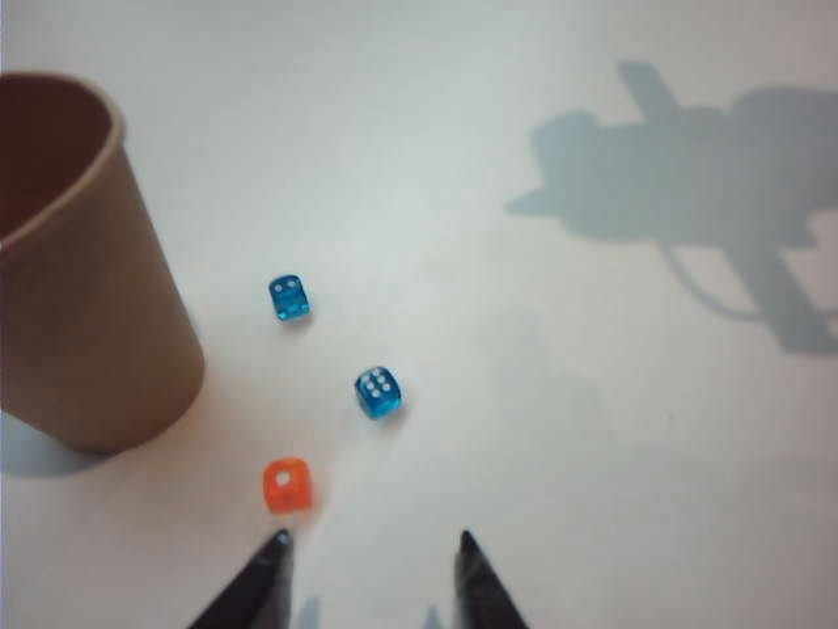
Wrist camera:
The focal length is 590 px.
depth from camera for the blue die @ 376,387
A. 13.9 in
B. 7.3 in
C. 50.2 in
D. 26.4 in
B. 7.3 in
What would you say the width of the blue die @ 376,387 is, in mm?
13 mm
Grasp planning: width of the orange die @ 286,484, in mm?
13 mm
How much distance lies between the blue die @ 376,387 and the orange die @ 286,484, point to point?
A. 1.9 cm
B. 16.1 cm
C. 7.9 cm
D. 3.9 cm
D. 3.9 cm
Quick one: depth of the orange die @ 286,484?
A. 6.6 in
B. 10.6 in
A. 6.6 in
